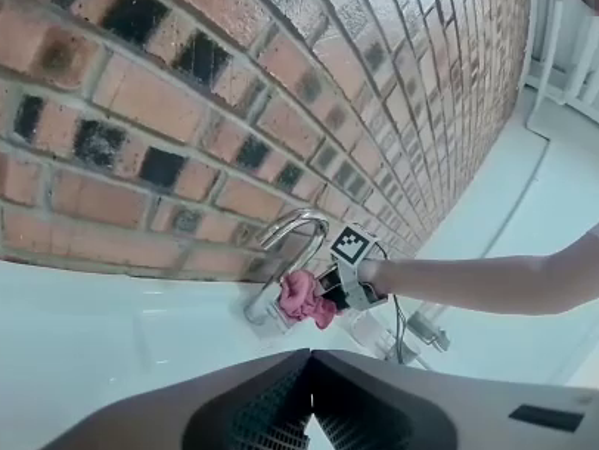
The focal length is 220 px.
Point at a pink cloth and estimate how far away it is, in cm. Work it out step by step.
Pixel: (301, 301)
Endpoints: (287, 315), (318, 292)
Size in pixels = √((318 − 287)² + (315 − 292)²) = 39 px
Real size ≈ 7.1 cm
Distance = focal length × real size ÷ size in pixels = 220 × 7.1 ÷ 39 = 40.1 cm
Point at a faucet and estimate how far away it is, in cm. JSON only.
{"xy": [255, 312], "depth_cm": 41.5}
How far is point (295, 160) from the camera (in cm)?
33.6
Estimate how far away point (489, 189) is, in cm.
129.6
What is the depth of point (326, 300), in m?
0.418
